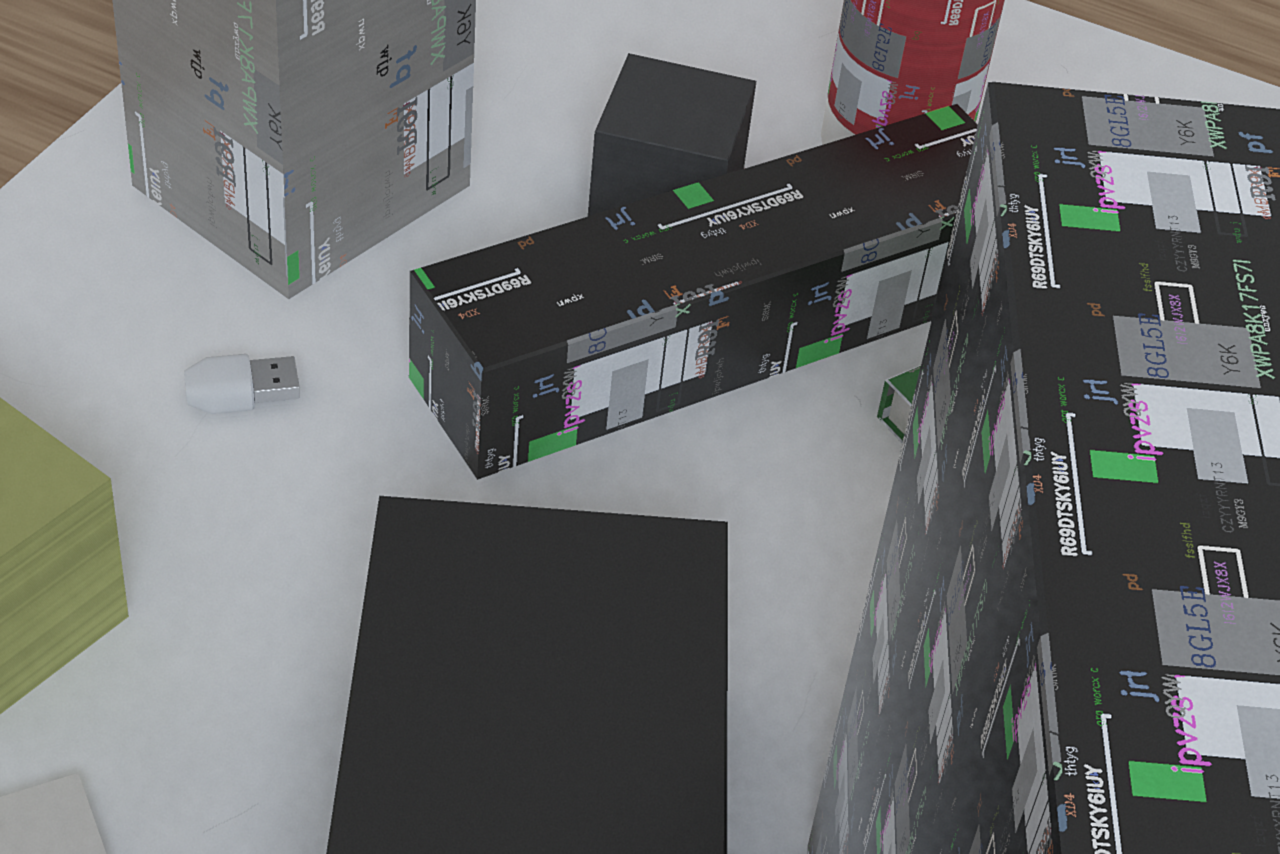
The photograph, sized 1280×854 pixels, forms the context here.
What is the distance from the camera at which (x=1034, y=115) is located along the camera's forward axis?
35.3 centimetres

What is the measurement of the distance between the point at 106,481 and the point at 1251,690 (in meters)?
0.303

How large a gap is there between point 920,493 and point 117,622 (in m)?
0.232

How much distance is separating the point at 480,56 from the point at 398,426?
0.533ft

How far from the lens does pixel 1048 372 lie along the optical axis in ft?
1.025

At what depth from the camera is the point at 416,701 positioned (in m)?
0.460

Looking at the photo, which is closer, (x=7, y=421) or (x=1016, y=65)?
(x=7, y=421)

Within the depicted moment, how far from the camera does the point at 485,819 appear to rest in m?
0.442

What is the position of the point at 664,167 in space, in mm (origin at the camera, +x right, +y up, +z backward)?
(7, 72, -629)

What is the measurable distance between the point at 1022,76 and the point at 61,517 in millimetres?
360

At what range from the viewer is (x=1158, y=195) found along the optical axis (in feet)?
1.120

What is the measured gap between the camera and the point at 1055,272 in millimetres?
327

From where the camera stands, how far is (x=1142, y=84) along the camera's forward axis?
2.381ft

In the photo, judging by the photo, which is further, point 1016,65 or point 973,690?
point 1016,65

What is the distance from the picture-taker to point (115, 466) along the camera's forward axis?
1.894ft

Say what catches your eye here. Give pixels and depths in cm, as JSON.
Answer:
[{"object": "box", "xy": [686, 292], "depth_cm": 58.0}]

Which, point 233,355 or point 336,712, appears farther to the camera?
point 233,355

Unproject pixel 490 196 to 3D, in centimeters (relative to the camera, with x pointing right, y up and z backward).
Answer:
(-4.4, 6.7, -66.2)
